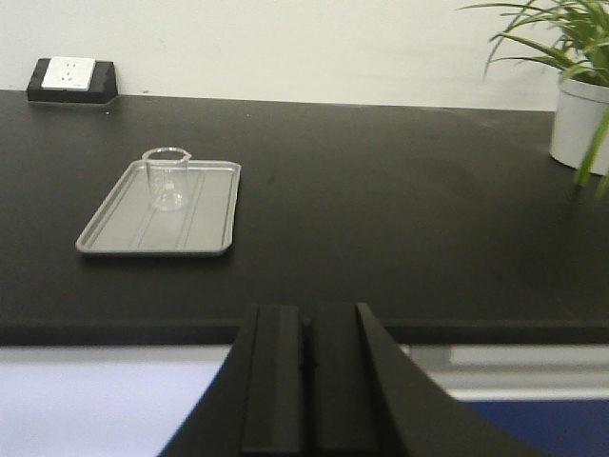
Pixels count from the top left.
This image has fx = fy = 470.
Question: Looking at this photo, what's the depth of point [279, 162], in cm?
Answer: 70.7 centimeters

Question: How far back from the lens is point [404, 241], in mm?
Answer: 514 millimeters

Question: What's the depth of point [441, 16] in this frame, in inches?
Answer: 39.3 inches

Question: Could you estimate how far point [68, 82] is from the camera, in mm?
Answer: 937 millimeters

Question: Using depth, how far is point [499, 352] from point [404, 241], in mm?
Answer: 143 millimeters

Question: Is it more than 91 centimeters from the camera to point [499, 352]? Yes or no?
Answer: no

